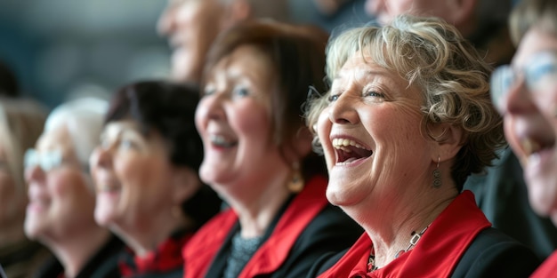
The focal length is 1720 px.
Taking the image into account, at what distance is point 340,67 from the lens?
4.25 metres

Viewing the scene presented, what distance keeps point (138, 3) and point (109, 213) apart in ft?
39.3

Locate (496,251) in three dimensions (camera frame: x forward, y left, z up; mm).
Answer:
(3369, -425, -221)

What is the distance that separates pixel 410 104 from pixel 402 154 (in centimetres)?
12

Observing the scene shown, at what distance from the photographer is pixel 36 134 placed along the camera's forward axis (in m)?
7.30

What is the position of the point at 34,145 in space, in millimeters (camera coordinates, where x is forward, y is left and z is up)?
(7203, 1021, -26)

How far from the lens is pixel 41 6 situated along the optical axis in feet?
61.6

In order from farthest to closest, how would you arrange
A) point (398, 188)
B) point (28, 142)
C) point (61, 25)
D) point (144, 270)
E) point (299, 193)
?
point (61, 25) > point (28, 142) > point (144, 270) > point (299, 193) > point (398, 188)

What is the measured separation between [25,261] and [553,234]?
2879mm

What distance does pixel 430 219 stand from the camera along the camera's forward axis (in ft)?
12.6

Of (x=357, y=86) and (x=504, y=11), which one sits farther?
(x=504, y=11)

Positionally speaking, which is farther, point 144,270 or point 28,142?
point 28,142

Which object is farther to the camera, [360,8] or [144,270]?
[360,8]

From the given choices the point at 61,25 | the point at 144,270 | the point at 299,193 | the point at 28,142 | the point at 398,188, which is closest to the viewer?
the point at 398,188

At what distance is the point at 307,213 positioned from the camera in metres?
4.91

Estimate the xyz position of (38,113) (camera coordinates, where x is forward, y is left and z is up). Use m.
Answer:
(7.53, 1.05, 0.11)

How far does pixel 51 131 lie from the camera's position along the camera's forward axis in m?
6.77

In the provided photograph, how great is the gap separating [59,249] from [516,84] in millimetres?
3952

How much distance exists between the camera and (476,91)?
380 centimetres

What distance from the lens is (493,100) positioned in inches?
146

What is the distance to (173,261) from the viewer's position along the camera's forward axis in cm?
602

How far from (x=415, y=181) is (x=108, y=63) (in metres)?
13.6

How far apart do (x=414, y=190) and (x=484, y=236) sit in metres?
0.40
